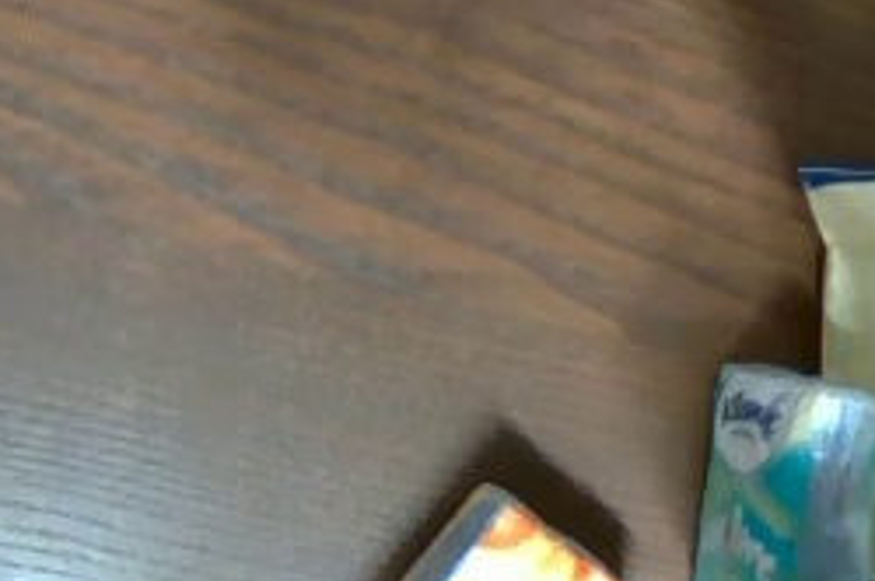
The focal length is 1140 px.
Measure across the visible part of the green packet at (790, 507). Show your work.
Actual span ≈ 4.4 cm
Endpoints: (706, 497), (870, 517)
Apparent span = √((870 − 706)² + (517 − 497)²) = 165 px
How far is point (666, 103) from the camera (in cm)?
31.7
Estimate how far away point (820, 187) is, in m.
0.302
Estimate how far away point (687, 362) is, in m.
0.318
